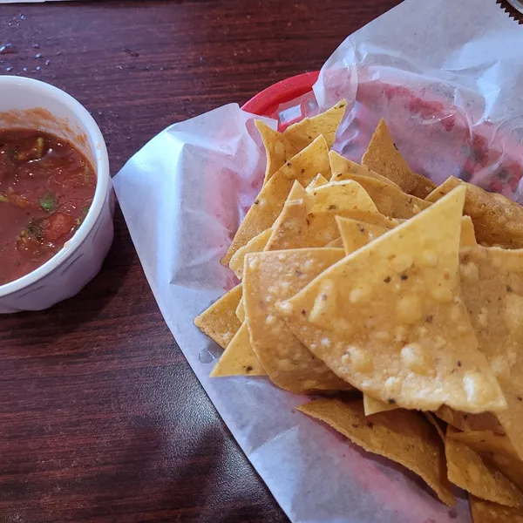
**Question:** Distance of the red plastic basket located at (x=281, y=94) relative to the tortilla chip located at (x=399, y=318)?
**Answer:** 0.124 metres

**Question:** What's the 3D distance point (x=150, y=35) to point (x=315, y=129)?
**Answer:** 0.114 metres

**Question:** What distance is the red plastic basket from the camera at?
**Answer:** 0.338 metres

**Question:** So which is further, point (x=418, y=119) or the tortilla chip located at (x=399, y=318)?
**Answer:** Point (x=418, y=119)

**Question:** Please give distance of point (x=418, y=119) from point (x=3, y=217).
**Answer:** 0.169 metres

